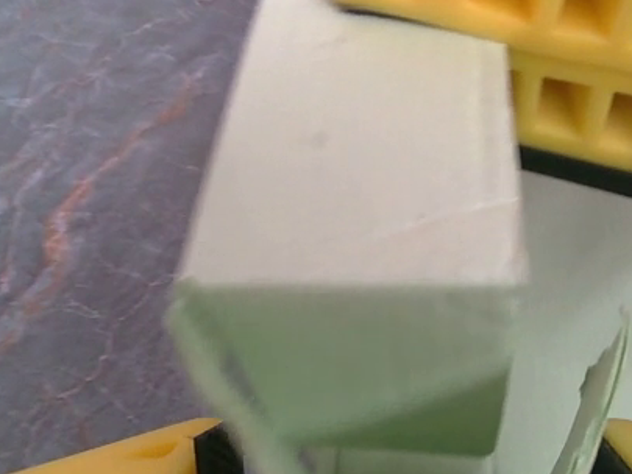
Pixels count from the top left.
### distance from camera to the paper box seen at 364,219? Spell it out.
three inches

